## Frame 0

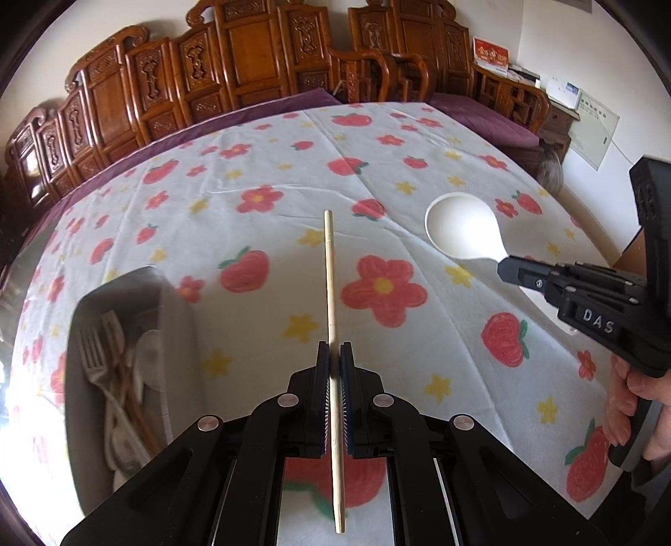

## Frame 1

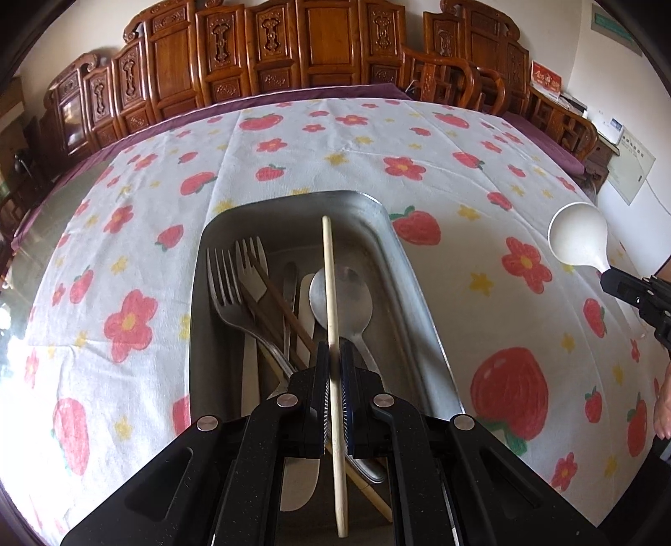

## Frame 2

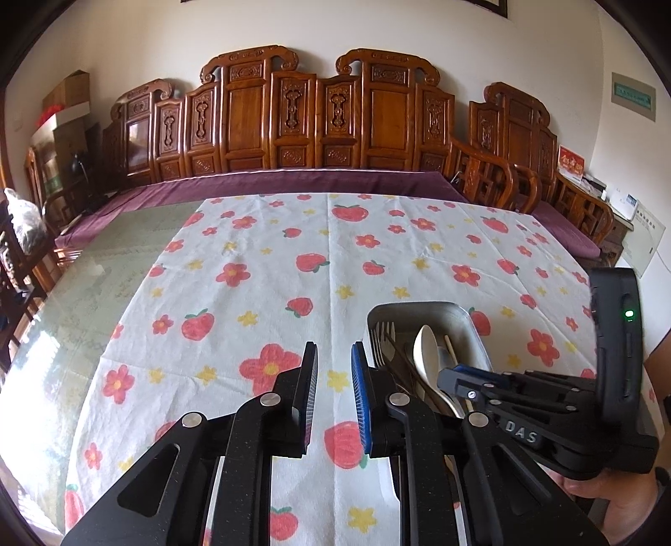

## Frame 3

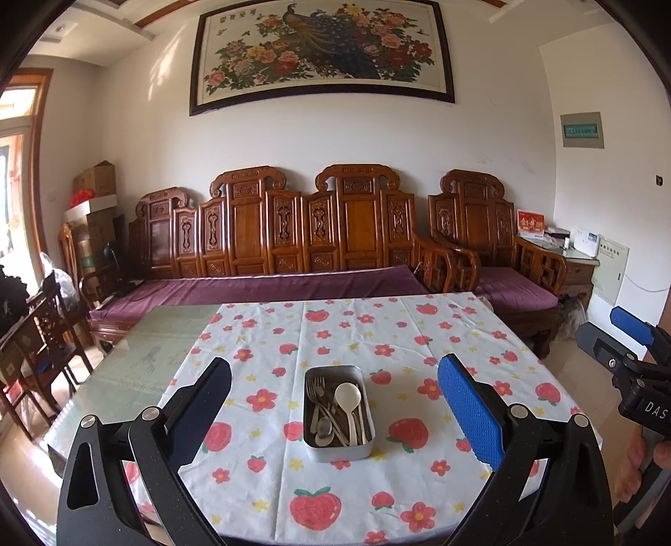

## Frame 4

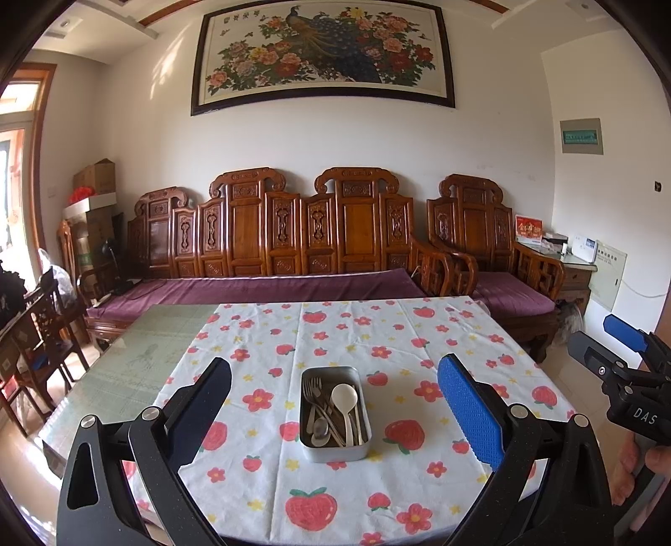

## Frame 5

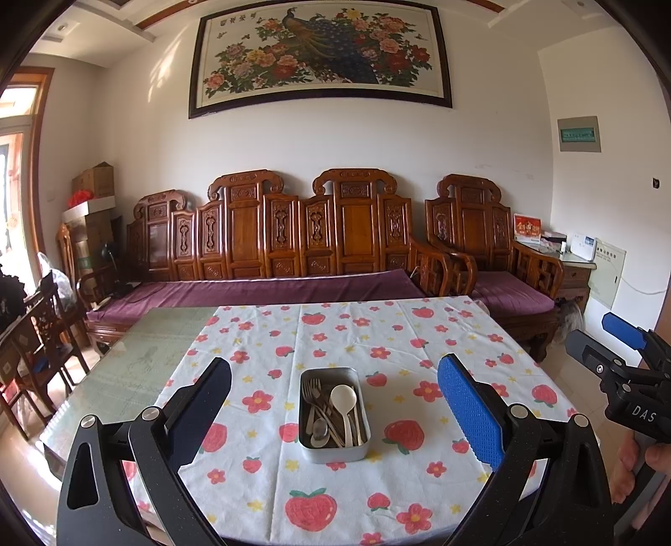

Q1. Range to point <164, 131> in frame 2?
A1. 1003 millimeters

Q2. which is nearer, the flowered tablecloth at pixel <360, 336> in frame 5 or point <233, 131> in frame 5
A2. the flowered tablecloth at pixel <360, 336> in frame 5

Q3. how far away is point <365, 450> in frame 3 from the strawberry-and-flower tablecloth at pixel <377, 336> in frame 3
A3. 397 millimeters

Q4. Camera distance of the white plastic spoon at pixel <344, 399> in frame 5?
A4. 497 millimeters

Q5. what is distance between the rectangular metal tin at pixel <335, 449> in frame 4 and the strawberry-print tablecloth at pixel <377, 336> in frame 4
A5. 430 millimeters

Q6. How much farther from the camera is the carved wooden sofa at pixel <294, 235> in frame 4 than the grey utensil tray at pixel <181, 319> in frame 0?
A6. 1378 millimeters

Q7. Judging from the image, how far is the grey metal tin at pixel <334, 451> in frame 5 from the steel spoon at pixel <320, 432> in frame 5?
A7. 72 millimeters

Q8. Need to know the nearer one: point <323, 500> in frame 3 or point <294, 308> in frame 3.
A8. point <323, 500> in frame 3

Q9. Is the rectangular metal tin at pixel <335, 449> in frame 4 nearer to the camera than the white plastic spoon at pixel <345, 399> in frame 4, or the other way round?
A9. the rectangular metal tin

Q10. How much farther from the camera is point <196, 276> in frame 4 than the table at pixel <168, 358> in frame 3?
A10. 934 millimeters

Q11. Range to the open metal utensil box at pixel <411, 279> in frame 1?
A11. 135 millimeters

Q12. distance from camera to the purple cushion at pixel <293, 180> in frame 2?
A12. 1001 millimeters

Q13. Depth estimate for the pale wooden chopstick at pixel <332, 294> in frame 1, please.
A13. 135 millimeters

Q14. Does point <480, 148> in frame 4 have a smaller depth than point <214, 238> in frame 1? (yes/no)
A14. no

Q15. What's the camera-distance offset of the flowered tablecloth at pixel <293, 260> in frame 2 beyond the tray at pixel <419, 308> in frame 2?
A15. 132 millimeters

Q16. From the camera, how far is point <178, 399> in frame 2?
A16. 229 millimeters

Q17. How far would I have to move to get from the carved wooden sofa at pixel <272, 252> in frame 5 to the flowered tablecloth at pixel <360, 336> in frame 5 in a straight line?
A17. 994 millimeters

